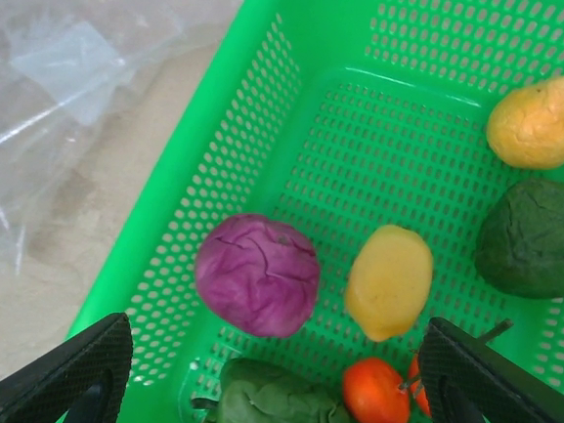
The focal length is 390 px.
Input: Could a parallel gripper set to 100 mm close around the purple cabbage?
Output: yep
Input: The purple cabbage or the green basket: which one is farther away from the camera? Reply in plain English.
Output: Seen from the camera, of the purple cabbage and the green basket the further one is the green basket.
